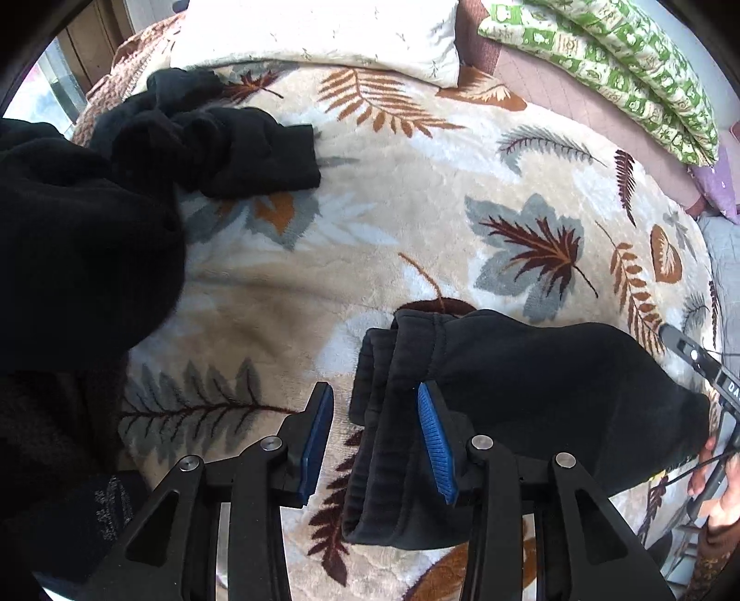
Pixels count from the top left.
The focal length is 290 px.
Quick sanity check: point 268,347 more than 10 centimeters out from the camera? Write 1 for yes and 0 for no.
1

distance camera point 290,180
approximately 19.5 centimeters

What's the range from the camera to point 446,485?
approximately 6.7 centimeters

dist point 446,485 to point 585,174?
approximately 42.5 centimeters

